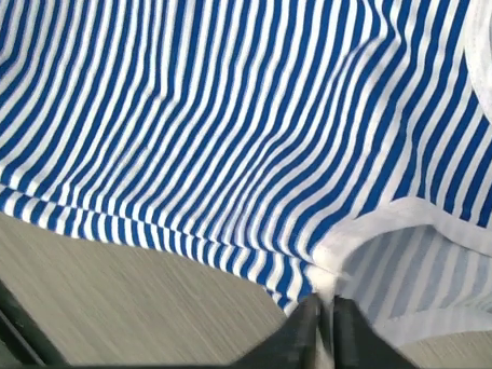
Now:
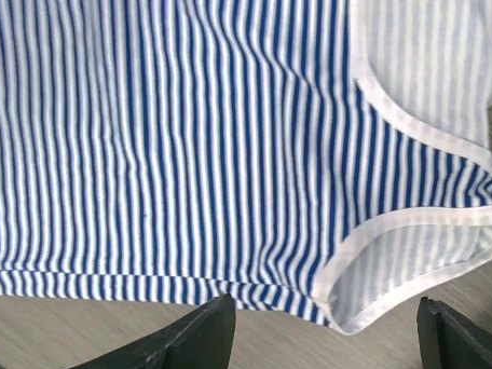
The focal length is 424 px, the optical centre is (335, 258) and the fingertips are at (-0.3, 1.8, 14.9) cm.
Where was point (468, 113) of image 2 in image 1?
out of view
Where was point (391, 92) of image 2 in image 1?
out of view
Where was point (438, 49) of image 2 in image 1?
out of view
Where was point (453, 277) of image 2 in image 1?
out of view
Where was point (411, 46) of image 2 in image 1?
out of view
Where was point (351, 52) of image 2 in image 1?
[468, 16]
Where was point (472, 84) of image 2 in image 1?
out of view
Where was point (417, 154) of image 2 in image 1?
out of view
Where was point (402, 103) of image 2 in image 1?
out of view
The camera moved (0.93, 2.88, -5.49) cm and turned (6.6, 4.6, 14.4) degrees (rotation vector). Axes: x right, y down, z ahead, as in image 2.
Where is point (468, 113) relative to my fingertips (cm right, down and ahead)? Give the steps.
In image 1: out of view, so can't triangulate
Depth ~ 27.2 cm
Right of the camera = (x - centre x) * depth / focal length = (468 - 335) * 27.2 / 424 = 8.5 cm
Down from the camera = (y - centre y) * depth / focal length = (113 - 258) * 27.2 / 424 = -9.3 cm
From the fingertips = (right, down, depth) - fingertips = (8.5, -9.3, 27.2) - (-0.3, 1.8, 14.9) = (8.8, -11.1, 12.3) cm
Between the fingers? no
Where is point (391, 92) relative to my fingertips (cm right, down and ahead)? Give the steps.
In image 1: out of view, so can't triangulate
Depth ~ 28.3 cm
Right of the camera = (x - centre x) * depth / focal length = (391 - 335) * 28.3 / 424 = 3.7 cm
Down from the camera = (y - centre y) * depth / focal length = (92 - 258) * 28.3 / 424 = -11.1 cm
From the fingertips = (right, down, depth) - fingertips = (3.7, -11.1, 28.3) - (-0.3, 1.8, 14.9) = (4.0, -12.9, 13.4) cm
Between the fingers? no
